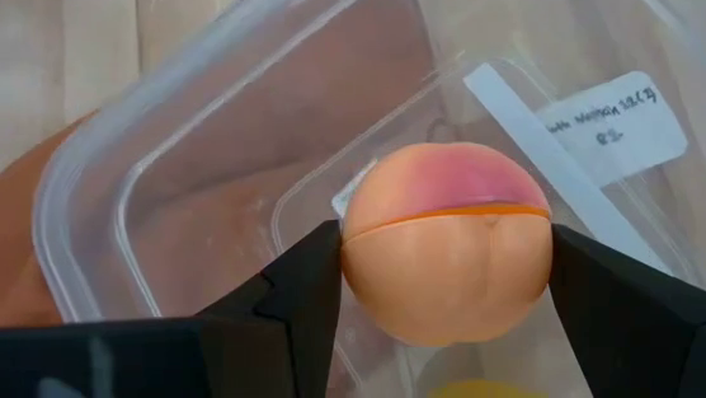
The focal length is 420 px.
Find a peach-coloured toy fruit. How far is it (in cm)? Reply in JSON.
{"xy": [445, 239], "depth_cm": 8.3}
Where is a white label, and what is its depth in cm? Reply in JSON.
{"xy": [610, 129], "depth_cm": 15.3}
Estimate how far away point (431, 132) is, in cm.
16.6
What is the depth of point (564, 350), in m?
0.14
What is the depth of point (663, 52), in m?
0.15
